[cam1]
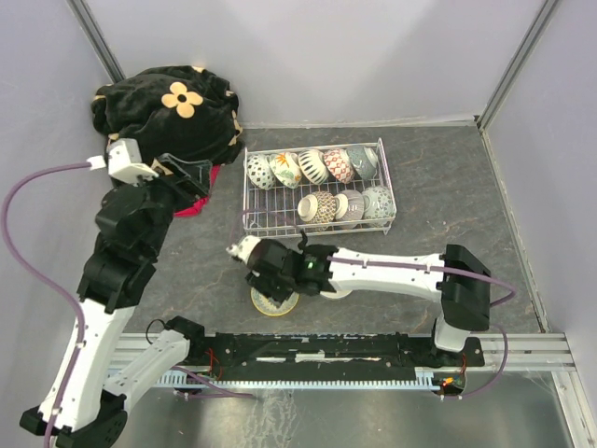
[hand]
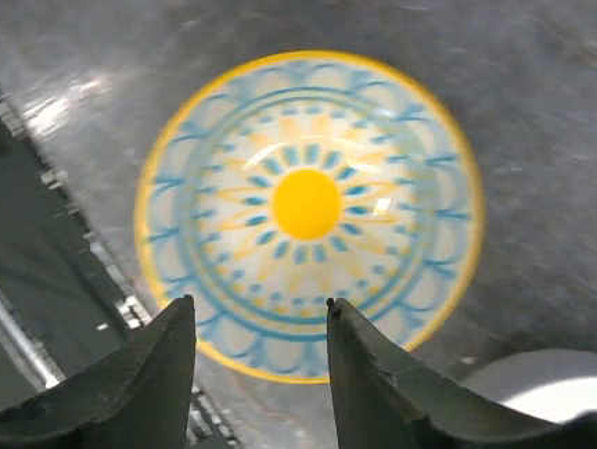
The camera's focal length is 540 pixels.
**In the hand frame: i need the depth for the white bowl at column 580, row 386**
20.0 cm

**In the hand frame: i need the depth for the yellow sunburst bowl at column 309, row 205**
23.5 cm

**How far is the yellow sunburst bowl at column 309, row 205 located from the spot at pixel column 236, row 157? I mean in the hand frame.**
3.8 cm

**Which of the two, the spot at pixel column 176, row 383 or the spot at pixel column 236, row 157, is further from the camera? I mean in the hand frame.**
the spot at pixel column 236, row 157

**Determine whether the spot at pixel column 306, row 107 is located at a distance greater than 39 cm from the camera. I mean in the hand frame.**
no

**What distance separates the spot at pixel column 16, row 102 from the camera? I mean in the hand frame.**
23.6 cm

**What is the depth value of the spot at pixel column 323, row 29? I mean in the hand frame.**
23.1 cm

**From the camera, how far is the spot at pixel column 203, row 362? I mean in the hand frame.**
26.7 cm

